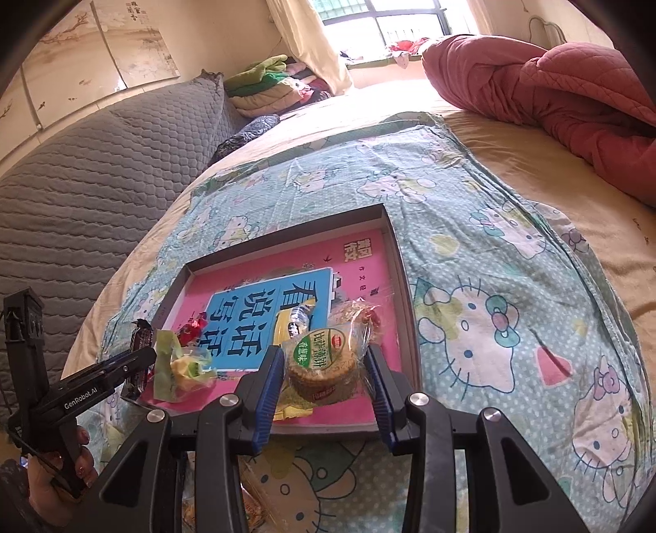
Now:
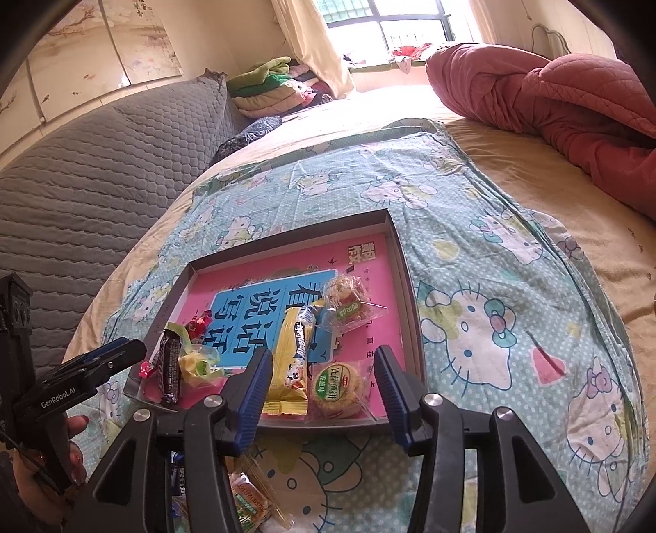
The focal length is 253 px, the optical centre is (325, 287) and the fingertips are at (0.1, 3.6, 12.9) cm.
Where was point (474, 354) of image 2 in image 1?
[475, 355]
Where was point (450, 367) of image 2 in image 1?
[449, 369]
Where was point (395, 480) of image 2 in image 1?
[390, 488]
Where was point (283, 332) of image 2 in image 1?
[277, 333]
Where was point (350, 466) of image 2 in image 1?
[344, 473]
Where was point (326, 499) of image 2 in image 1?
[319, 505]
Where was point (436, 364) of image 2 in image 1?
[435, 365]
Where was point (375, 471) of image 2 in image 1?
[370, 478]
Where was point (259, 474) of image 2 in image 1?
[252, 479]
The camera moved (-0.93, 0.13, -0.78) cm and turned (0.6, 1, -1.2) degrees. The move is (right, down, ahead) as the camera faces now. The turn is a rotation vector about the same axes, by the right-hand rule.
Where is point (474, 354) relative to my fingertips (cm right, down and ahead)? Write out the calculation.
In image 1: (475, 355)
Lens distortion: too large to triangulate
Estimated depth ≈ 16.1 cm
Right of the camera ≈ 11.2 cm
Down from the camera ≈ 5.1 cm
From the fingertips = (right, down, depth) - fingertips = (11.2, 5.1, 16.1) - (0.1, 3.6, 12.9) = (11.1, 1.5, 3.2) cm
Between the fingers? no
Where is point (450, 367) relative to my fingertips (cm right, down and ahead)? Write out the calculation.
In image 1: (449, 369)
Lens distortion: too large to triangulate
Estimated depth ≈ 16.1 cm
Right of the camera ≈ 9.2 cm
Down from the camera ≈ 5.9 cm
From the fingertips = (right, down, depth) - fingertips = (9.2, 5.9, 16.1) - (0.1, 3.6, 12.9) = (9.1, 2.3, 3.2) cm
Between the fingers? no
